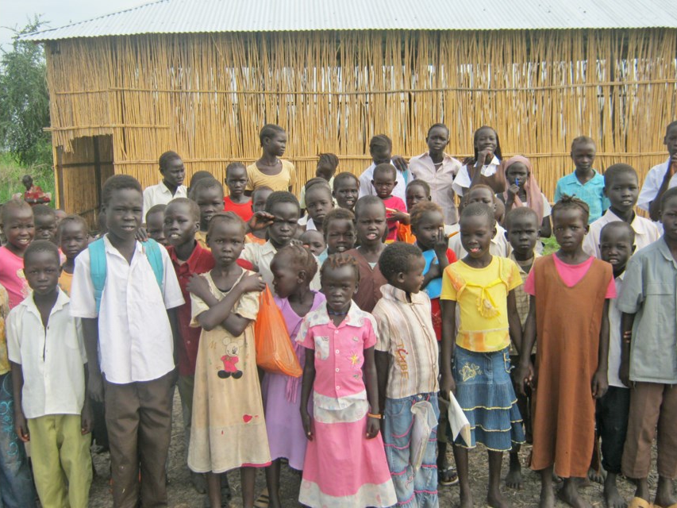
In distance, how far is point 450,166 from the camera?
201 inches

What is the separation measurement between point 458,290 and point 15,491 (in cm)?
252

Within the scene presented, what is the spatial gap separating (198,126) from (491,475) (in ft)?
20.1

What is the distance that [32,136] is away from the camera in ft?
59.9

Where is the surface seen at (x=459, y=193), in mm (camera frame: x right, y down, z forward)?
(994, -500, 4875)

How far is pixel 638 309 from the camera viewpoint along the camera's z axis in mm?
3122

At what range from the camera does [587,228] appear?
3.33 meters

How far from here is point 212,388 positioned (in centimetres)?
295

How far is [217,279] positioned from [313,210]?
44.1 inches

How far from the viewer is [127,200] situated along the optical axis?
296 cm

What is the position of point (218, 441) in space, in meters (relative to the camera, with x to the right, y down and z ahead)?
(-0.59, 0.93, 2.94)

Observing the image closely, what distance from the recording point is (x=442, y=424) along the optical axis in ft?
10.8

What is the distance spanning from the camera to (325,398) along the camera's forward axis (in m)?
2.85

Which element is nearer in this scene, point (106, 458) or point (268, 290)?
point (268, 290)

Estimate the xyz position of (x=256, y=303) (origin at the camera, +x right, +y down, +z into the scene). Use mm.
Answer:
(-405, 246, 2951)

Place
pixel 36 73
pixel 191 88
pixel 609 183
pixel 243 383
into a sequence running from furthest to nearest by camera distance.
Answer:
pixel 36 73, pixel 191 88, pixel 609 183, pixel 243 383

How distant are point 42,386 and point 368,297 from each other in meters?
1.72

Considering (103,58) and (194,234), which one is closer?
(194,234)

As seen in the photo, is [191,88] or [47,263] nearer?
[47,263]

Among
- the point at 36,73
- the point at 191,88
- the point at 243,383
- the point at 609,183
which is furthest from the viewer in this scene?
the point at 36,73

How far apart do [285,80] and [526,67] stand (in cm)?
322

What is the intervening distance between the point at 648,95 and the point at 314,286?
653 cm

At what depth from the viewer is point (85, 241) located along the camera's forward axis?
12.5ft
